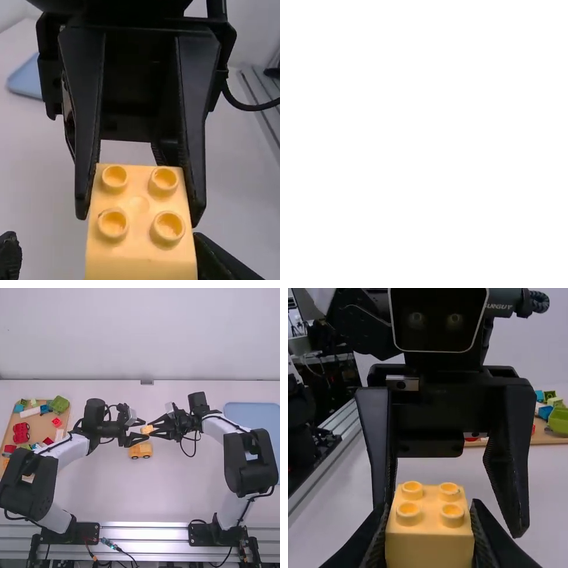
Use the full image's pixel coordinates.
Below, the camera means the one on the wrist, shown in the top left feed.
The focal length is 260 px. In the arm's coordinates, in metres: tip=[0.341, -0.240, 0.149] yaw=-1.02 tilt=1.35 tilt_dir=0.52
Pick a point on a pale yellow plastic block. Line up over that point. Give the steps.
Pale yellow plastic block: pixel (139, 250)
Spot straight below the gripper: (102, 246)
Offset right in the picture: about 0.009 m
Offset up in the picture: about -0.012 m
Picture right, in the arm's axes = (cos(yaw), sin(yaw)) = (cos(-1.02), sin(-1.02)) = (0.523, -0.852)
Picture up, in the arm's axes = (-sin(yaw), cos(yaw)) = (0.852, 0.523)
Move = offset right * picture right + offset up * picture up = 0.009 * (0.523, -0.852) + (-0.012) * (0.852, 0.523) = (-0.006, -0.014) m
Goal = tip + move = (0.341, -0.240) + (-0.006, -0.014) = (0.335, -0.254) m
Distance to move = sqrt((-0.006)^2 + (-0.014)^2) = 0.015 m
Already lined up (within 0.02 m)? 0.015 < 0.02, so yes
